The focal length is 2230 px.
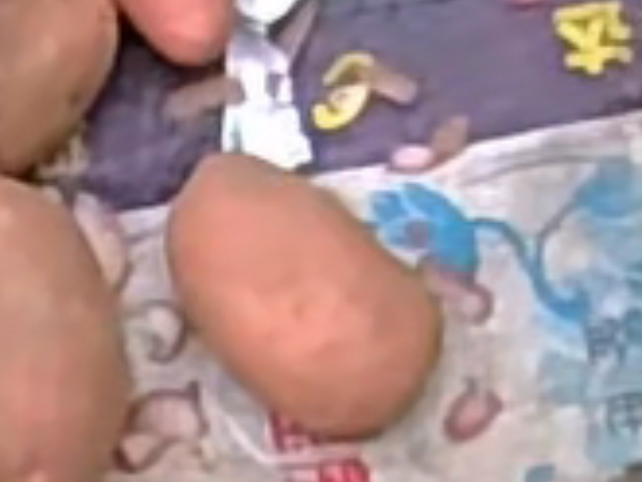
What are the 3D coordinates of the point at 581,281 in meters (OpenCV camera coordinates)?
(0.095, 0.015, 0.830)

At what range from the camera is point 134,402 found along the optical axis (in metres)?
0.813

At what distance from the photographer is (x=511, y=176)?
2.715 ft

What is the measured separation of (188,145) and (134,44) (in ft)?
0.141

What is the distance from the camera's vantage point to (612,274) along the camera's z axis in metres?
0.831

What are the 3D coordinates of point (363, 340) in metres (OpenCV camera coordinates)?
(0.015, 0.034, 0.780)

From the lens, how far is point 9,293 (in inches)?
29.51

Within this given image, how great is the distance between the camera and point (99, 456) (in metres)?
0.769

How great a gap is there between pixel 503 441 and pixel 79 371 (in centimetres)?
16.1

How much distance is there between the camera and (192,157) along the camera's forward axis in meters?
0.827

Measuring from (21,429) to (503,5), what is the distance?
24.7 centimetres

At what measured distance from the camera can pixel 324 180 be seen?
82.4 centimetres

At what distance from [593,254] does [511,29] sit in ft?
0.292

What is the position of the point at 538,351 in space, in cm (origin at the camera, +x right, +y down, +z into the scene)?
(7.9, 4.0, 82.4)

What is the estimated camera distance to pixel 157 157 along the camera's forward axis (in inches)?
32.68

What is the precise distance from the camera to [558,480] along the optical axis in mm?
797

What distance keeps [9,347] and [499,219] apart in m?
0.196
